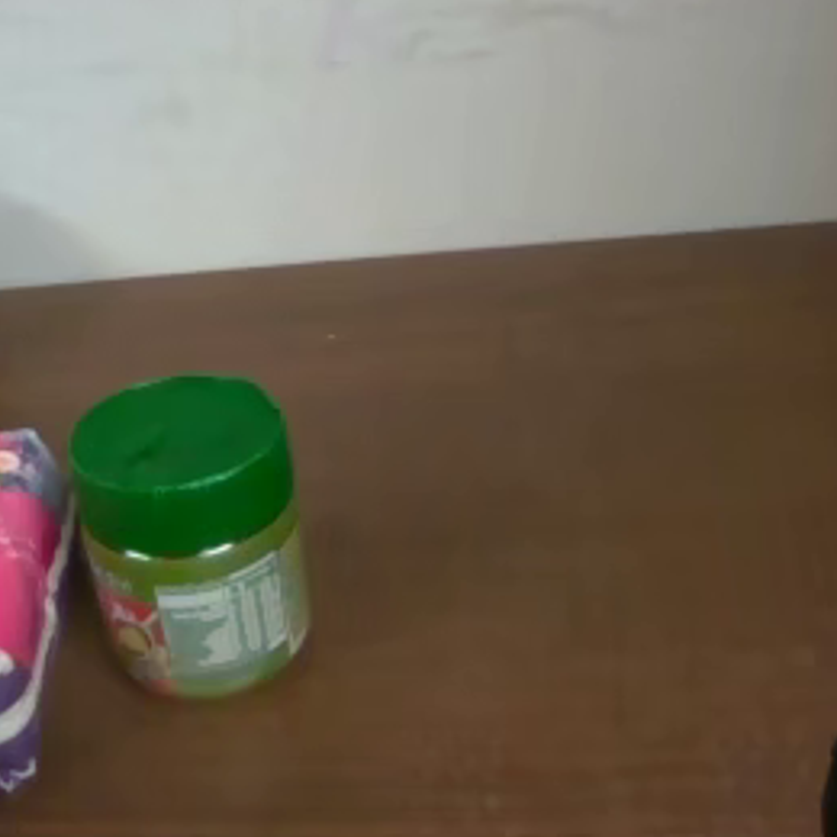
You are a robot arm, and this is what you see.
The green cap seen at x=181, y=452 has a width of 6.4 cm.
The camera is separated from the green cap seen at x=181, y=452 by 30.5 cm.
